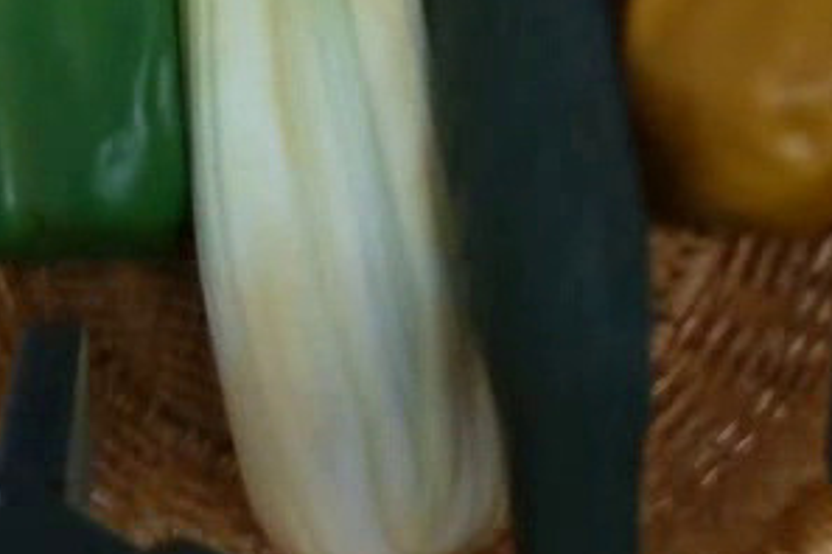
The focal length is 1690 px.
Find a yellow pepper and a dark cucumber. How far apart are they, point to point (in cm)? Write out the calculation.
Yellow pepper: at (774, 9), depth: about 33.0 cm
Dark cucumber: at (533, 113), depth: about 32.8 cm
Gap in the image plane: about 5.1 cm
Depth gap = 33.0 - 32.8 = 0.2 cm
Distance = sqrt(gap in the image plane^2 + depth gap^2) = sqrt(5.1^2 + 0.2^2) = 5.1 cm
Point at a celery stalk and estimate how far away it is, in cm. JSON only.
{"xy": [312, 256], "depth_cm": 33.7}
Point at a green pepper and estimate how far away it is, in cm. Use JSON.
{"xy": [35, 74], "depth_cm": 34.6}
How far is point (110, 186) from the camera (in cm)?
34.4
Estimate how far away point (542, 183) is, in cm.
32.1
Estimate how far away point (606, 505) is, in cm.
29.4
